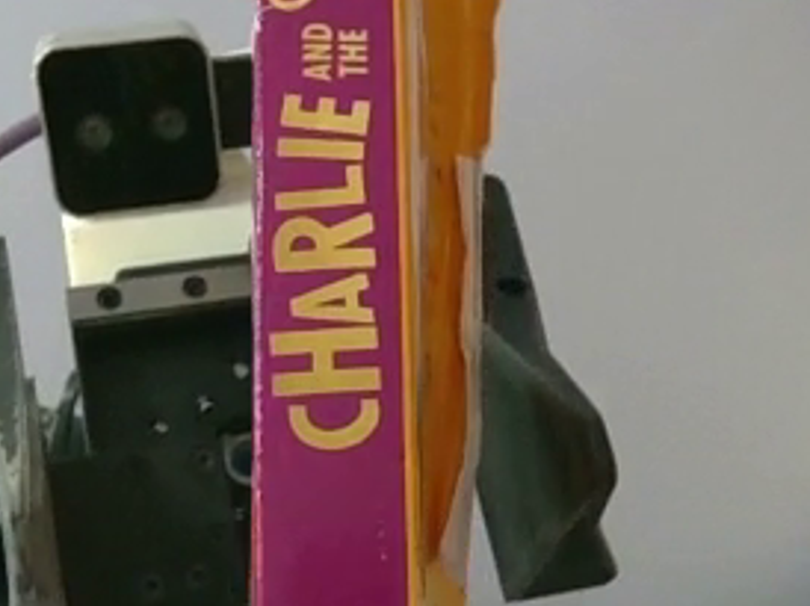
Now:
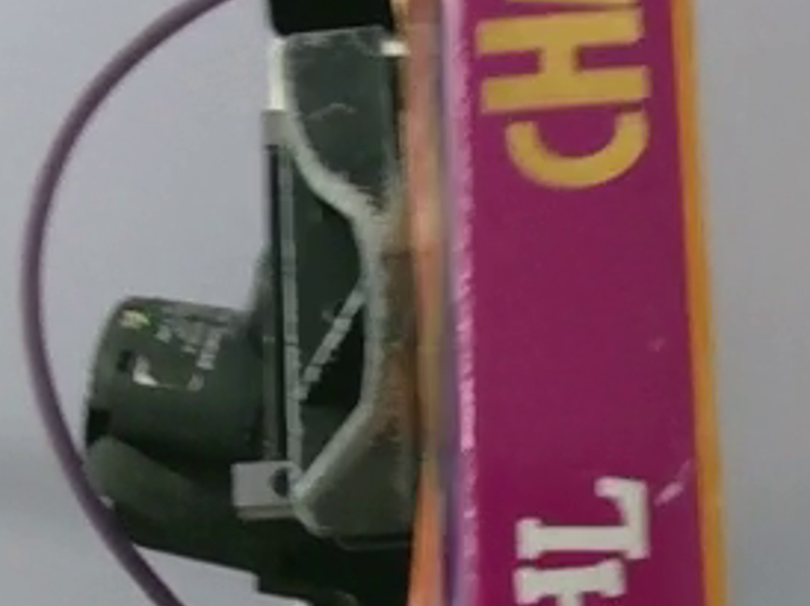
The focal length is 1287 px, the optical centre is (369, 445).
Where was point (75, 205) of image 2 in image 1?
out of view
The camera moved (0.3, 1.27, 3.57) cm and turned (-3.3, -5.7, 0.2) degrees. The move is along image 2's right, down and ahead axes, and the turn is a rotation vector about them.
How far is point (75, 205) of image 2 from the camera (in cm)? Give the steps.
Same point in image 1: out of view, so can't triangulate
Estimated depth ≈ 66.9 cm
